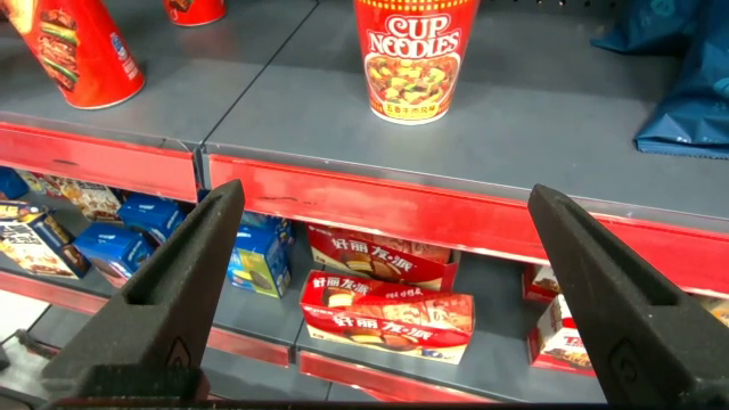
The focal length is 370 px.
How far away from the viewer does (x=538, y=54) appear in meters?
0.372

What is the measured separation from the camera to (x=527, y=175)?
10.31 inches

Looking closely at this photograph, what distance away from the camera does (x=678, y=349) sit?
2.62 inches

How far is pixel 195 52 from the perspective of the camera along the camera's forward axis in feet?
1.269

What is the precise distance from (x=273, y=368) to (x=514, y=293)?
47.5cm

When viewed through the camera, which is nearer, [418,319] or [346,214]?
[346,214]

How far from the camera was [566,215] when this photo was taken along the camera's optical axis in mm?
104

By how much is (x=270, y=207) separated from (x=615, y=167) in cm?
25.6

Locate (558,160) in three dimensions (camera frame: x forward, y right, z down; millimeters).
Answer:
(272, 142, -32)

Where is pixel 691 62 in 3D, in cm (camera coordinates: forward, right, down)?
(28.5, 25.0, -10.8)

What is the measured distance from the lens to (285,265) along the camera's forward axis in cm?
65.3

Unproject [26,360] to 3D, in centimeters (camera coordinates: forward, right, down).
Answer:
(97.5, -88.0, 41.0)

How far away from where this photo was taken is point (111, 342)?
2.62 inches

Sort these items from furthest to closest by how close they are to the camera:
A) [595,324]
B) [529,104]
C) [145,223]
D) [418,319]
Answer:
[145,223], [418,319], [529,104], [595,324]

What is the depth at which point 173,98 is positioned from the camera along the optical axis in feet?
1.100

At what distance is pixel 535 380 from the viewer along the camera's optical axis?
55.5 cm

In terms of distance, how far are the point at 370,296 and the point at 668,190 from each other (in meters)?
0.373

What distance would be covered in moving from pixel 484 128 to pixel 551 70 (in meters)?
0.118

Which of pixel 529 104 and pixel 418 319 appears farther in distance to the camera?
pixel 418 319

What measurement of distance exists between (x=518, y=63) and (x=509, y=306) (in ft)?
1.372

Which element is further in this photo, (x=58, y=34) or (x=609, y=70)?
(x=609, y=70)

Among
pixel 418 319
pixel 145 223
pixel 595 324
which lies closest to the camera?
pixel 595 324

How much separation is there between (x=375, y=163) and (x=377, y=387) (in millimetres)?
463
